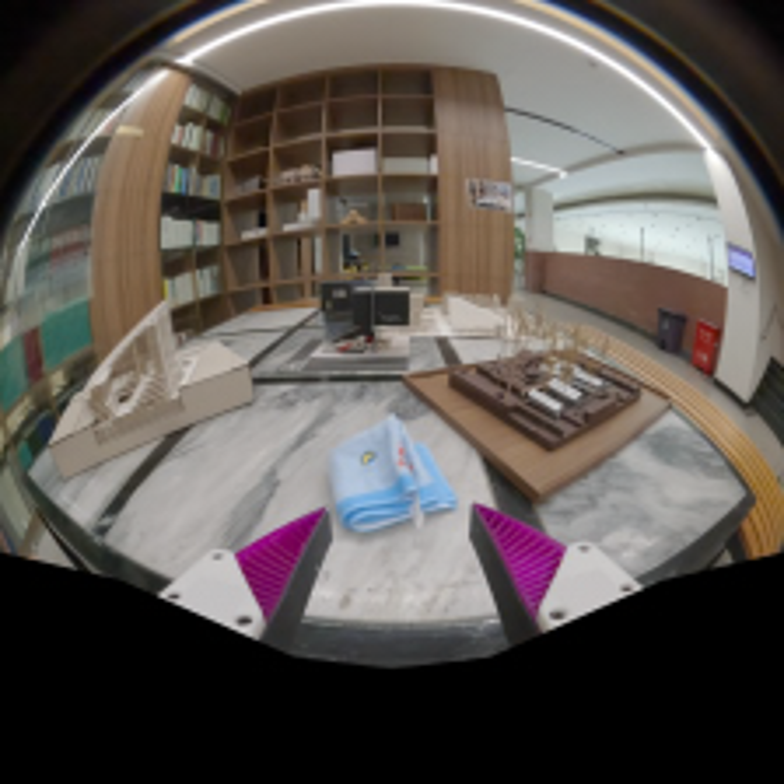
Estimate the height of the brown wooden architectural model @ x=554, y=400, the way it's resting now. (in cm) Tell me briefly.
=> I'd say 5.3 cm.
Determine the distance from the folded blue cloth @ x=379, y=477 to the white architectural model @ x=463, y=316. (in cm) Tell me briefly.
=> I'd say 98.2 cm.
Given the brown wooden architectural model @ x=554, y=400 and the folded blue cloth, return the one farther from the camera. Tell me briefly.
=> the brown wooden architectural model
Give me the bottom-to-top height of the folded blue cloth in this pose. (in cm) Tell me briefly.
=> It stands 7.6 cm high.
